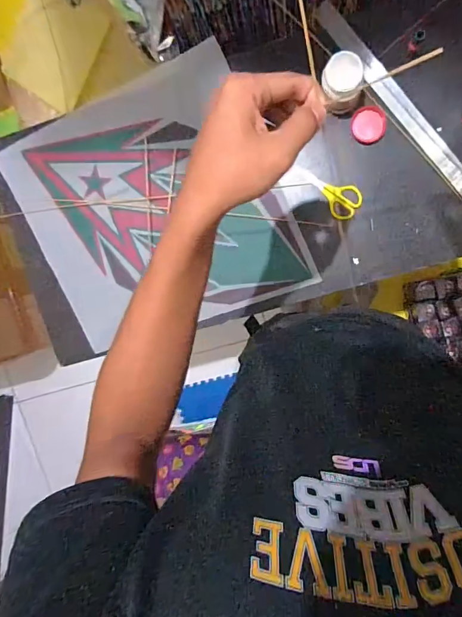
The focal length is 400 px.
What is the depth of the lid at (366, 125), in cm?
61.5
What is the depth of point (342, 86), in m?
0.545
